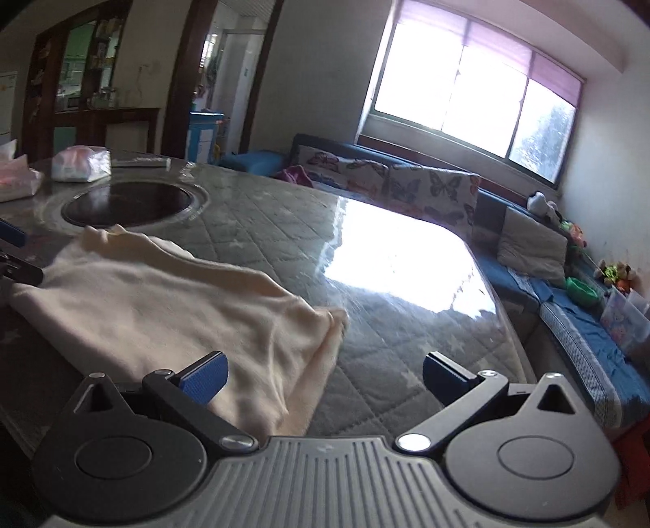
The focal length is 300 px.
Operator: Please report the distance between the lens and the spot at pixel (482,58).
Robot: About 198 cm.
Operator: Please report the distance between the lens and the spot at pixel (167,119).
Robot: About 207 cm.
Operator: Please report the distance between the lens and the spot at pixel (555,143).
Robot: About 216 cm.
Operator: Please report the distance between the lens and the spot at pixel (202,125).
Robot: About 284 cm.
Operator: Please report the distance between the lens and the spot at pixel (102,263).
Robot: About 22 cm.
